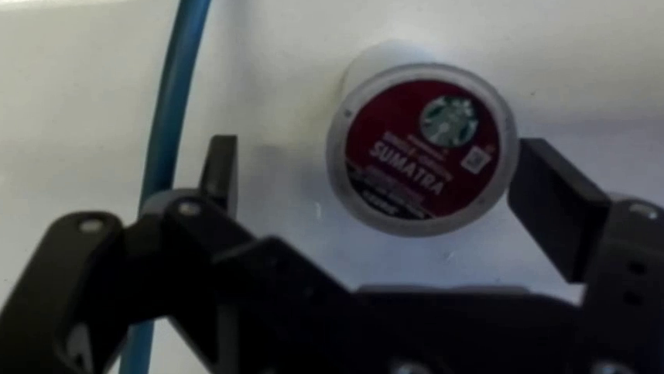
[request] I need the width of the pod.
a) 2.8 centimeters
b) 4.9 centimeters
[reply] b)
[request] Checking: how far is the tabletop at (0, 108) from my camera right now?
a) 13.4 centimeters
b) 29.7 centimeters
c) 19.9 centimeters
d) 44.4 centimeters
[reply] c)
[request] What's the camera's distance to the pod?
a) 14.7 centimeters
b) 7.4 centimeters
c) 10.4 centimeters
[reply] a)
